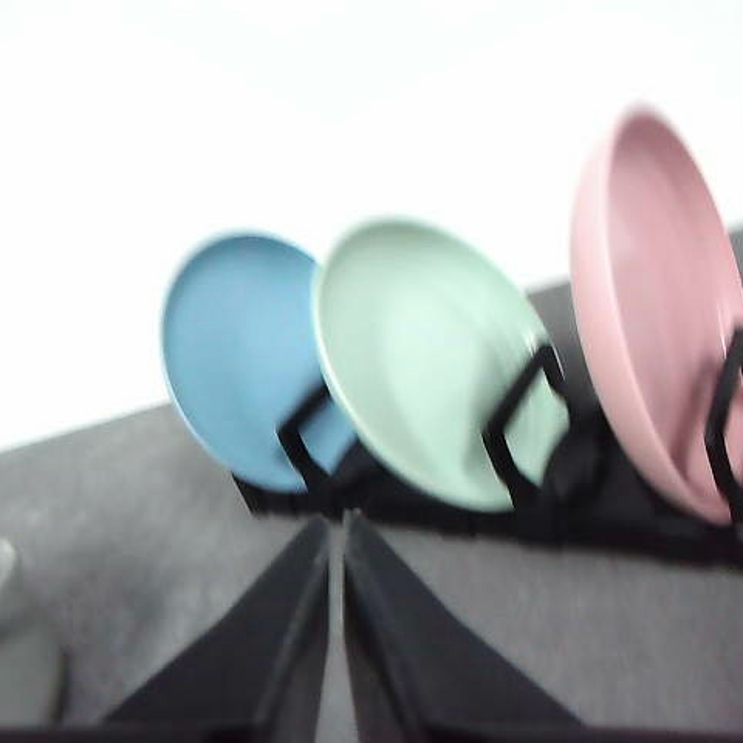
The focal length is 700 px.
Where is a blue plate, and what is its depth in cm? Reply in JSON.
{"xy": [239, 352], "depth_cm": 54.4}
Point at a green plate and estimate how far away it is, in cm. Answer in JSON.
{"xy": [424, 332], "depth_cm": 47.8}
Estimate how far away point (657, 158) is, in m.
0.380
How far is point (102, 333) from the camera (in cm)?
85.0
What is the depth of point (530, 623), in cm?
35.9
